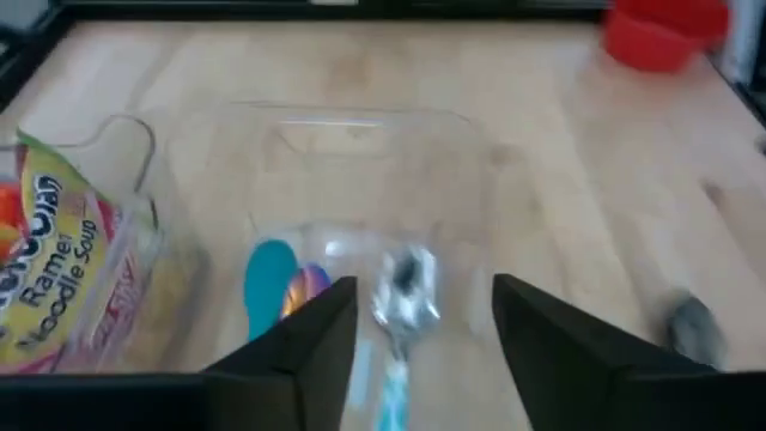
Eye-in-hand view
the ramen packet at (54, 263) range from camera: 0.165m
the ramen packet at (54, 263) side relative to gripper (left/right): left
